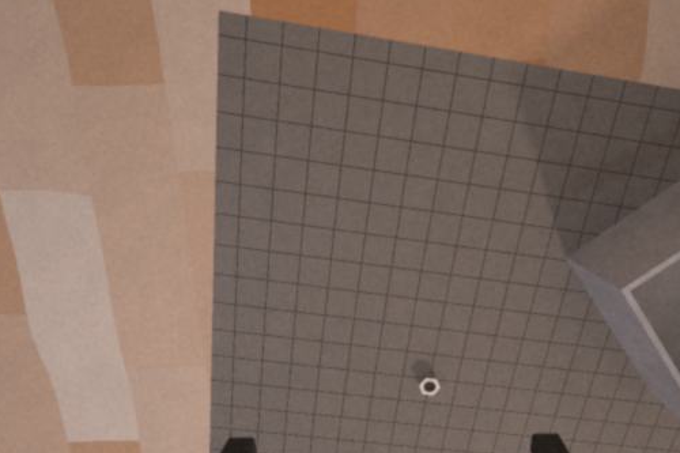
Question: I'd like to know the vertical offset, gripper frame, from my fingers' line to pixel <408, 11>. Use centimetres. No need to be exact. Format: JSON Use signs: + is up.
Answer: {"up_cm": 16}

Question: Give me the in-plane correction for aiming the gripper at pixel <314, 2>. Use centimetres. No need to be exact. Format: JSON Positive means right and up.
Answer: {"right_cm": -4, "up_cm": 16}

Question: Give me the fingertip distance to the nut at <431, 388>. Use centimetres. No need to be exact. Format: JSON
Answer: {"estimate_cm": 16}

Question: By how much, and which way, is pixel <408, 11> off to the side of the gripper, in centimetres? No need to be exact. Format: JSON Positive means right.
Answer: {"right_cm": 1}

Question: What's the distance from my viewpoint to pixel <408, 11>, in centimetres? No need to be exact. Format: JSON
Answer: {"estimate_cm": 22}

Question: Distance the end effector must still advance to come level with pixel <314, 2>, in centimetres? No need to be exact. Format: JSON
Answer: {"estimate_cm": 14}

